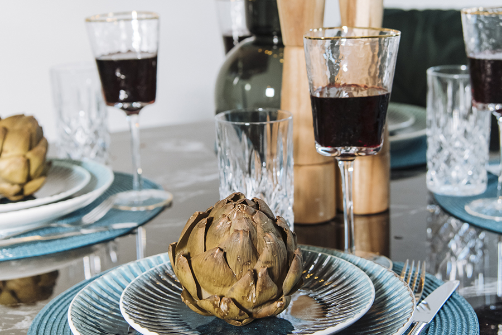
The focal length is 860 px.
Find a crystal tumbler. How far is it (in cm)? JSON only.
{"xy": [454, 134], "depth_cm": 101.2}
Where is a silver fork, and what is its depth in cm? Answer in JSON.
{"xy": [415, 277], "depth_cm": 74.3}
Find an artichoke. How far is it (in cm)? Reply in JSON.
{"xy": [237, 261], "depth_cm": 64.7}
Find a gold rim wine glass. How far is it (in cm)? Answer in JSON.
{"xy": [350, 97], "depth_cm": 77.3}
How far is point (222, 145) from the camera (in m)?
0.831
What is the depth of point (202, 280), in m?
0.652
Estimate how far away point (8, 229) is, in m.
0.868
